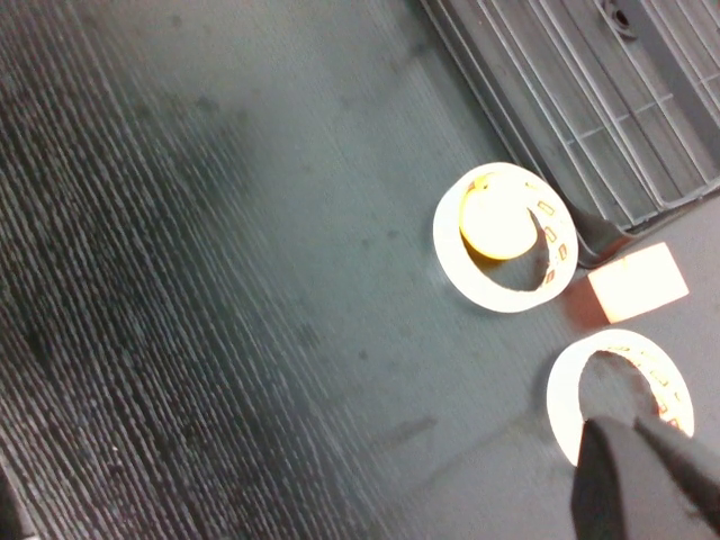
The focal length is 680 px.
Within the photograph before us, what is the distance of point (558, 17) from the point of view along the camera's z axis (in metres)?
0.496

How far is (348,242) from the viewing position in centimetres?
39.0

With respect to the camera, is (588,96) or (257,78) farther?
(588,96)

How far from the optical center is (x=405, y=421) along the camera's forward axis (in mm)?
373

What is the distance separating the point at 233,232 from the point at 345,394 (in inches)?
4.16

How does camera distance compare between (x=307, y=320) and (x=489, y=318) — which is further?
(x=489, y=318)

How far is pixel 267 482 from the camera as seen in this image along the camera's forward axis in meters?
0.336

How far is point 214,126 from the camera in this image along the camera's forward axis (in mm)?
379

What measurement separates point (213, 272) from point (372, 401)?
109 mm

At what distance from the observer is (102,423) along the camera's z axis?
0.315 meters

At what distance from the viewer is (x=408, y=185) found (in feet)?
1.370

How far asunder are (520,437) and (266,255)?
17.9cm

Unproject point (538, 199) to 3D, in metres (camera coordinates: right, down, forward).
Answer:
(0.114, -0.054, 0.434)

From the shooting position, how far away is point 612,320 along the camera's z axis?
1.457 feet

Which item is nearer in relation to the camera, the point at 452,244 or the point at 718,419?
the point at 452,244

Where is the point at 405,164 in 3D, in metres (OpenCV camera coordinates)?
(0.029, -0.074, 0.421)

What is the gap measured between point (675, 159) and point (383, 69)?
0.222m

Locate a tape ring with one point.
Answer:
[613,384]
